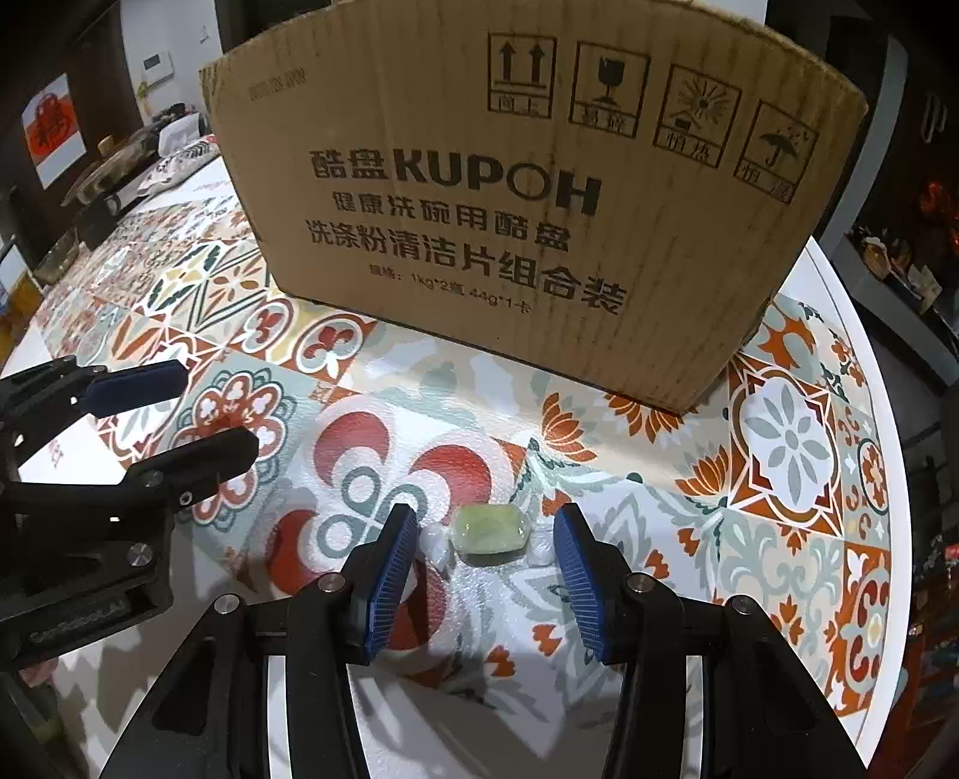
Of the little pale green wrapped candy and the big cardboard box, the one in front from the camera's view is the big cardboard box.
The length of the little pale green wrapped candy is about 3 cm.
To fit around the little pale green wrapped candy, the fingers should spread 2 cm.
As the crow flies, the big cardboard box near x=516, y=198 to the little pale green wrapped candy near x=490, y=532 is 11 cm.
